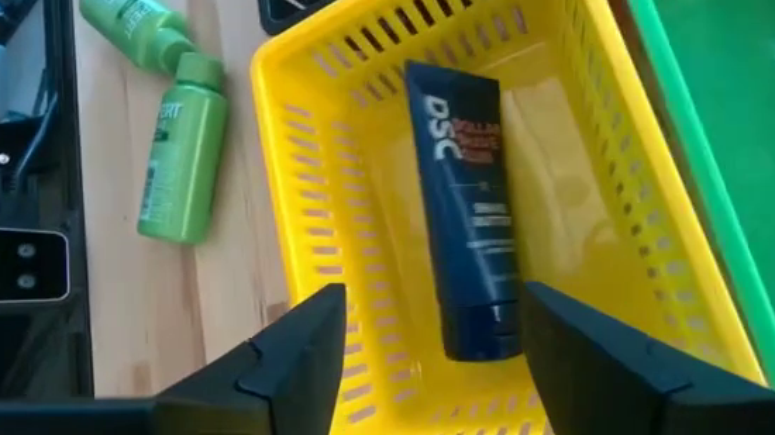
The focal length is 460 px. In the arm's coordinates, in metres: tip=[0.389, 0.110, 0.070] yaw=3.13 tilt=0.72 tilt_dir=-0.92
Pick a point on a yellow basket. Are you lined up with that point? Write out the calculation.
Yellow basket: at (306, 71)
Going straight down, the gripper lands at: (495, 299)
Gap right in the image ≈ -0.062 m
Gap up in the image ≈ 0.085 m
Image right, in the arm's axes = (cos(yaw), sin(yaw)) = (cos(3.13), sin(3.13)) = (-1.000, 0.012)
Image up, in the arm's axes = (-sin(yaw), cos(yaw)) = (-0.012, -1.000)
Move = gap right * image right + gap up * image up = -0.062 * (-1.000, 0.012) + 0.085 * (-0.012, -1.000) = (0.061, -0.086) m
Goal = tip + move = (0.389, 0.110) + (0.061, -0.086) = (0.450, 0.024) m
Distance to move = sqrt(0.061^2 + (-0.086)^2) = 0.105 m
Lined up (within 0.02 m)? 0.105 >= 0.02, so no
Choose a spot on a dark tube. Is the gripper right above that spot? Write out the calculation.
Dark tube: at (472, 227)
Going straight down, the gripper lands at: (495, 299)
Gap right in the image ≈ -0.005 m
Gap up in the image ≈ 0.024 m
Image right, in the arm's axes = (cos(yaw), sin(yaw)) = (cos(3.13), sin(3.13)) = (-1.000, 0.012)
Image up, in the arm's axes = (-sin(yaw), cos(yaw)) = (-0.012, -1.000)
Move = gap right * image right + gap up * image up = -0.005 * (-1.000, 0.012) + 0.024 * (-0.012, -1.000) = (0.005, -0.024) m
Goal = tip + move = (0.389, 0.110) + (0.005, -0.024) = (0.394, 0.086) m
Distance to move = sqrt(0.005^2 + (-0.024)^2) = 0.025 m
Lined up (within 0.02 m)? 0.025 >= 0.02, so no
